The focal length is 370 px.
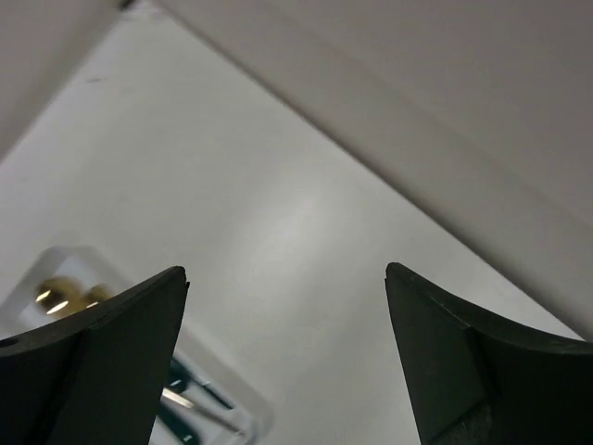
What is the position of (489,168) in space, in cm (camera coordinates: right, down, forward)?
(12.5, -3.7, 23.8)

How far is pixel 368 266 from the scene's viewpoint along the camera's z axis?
1.207 feet

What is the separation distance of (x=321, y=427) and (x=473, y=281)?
20.7cm

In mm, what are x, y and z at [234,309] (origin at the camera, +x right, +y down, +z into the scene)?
(-65, 86, 375)

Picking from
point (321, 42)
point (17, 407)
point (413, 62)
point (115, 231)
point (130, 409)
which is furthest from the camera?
point (115, 231)

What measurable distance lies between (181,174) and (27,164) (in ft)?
0.60

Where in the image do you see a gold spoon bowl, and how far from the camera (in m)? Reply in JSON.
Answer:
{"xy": [56, 297], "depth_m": 0.380}

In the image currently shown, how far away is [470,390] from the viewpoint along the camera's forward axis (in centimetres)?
7.6

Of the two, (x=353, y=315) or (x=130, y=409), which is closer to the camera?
(x=130, y=409)

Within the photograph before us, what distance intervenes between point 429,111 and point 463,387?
0.19 meters

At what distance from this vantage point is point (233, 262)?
37.9 cm

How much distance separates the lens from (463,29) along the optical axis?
0.533 ft

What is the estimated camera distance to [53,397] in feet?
0.23

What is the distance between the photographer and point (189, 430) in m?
0.36

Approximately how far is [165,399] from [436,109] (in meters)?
0.36

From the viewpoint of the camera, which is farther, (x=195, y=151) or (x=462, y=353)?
(x=195, y=151)

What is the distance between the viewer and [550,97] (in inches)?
6.33

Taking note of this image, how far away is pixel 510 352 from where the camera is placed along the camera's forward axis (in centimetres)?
6.1
